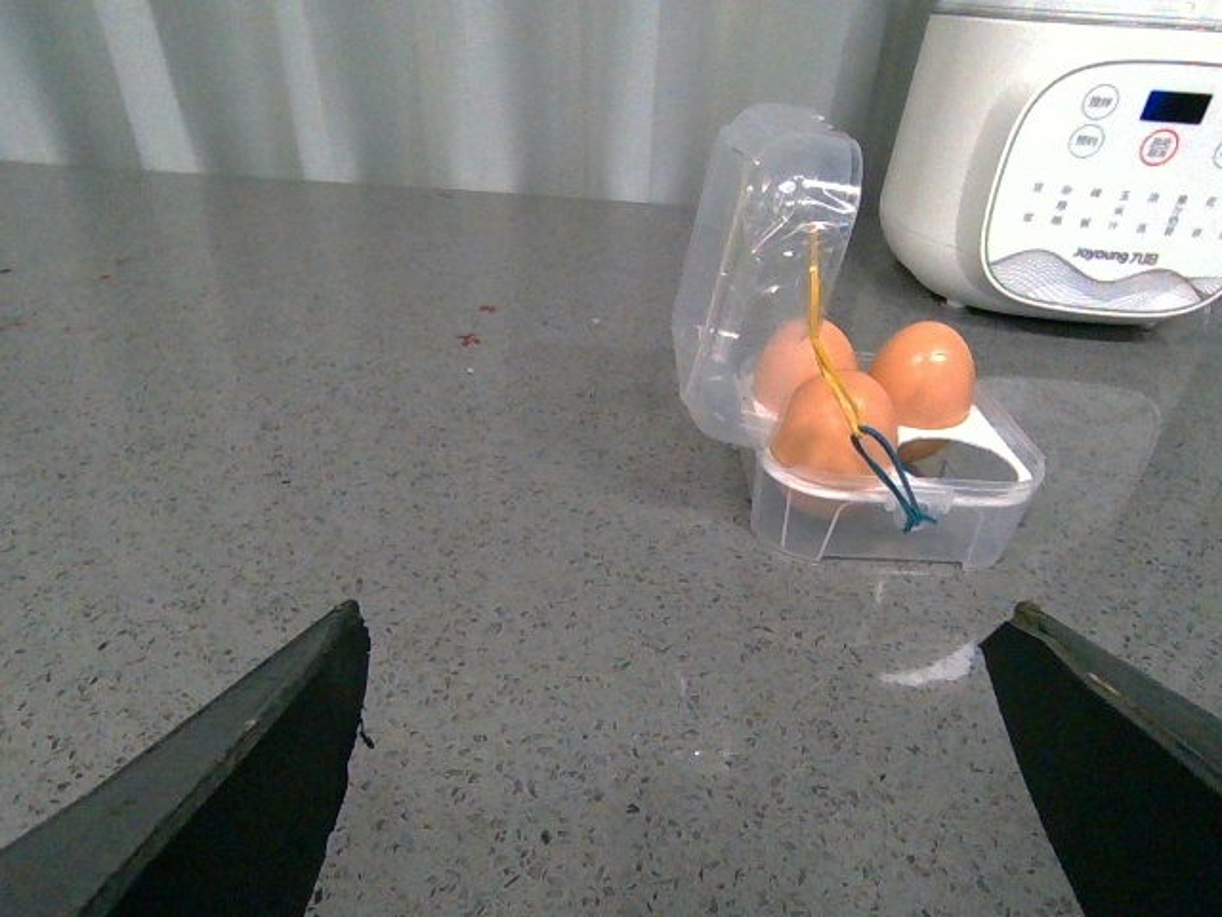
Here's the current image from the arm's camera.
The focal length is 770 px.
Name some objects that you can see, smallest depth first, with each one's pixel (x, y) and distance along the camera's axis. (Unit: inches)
- clear plastic egg carton: [779, 176]; 8.1 in
- brown egg: [814, 434]; 10.0 in
- brown egg: [787, 360]; 10.7 in
- brown egg: [927, 369]; 11.4 in

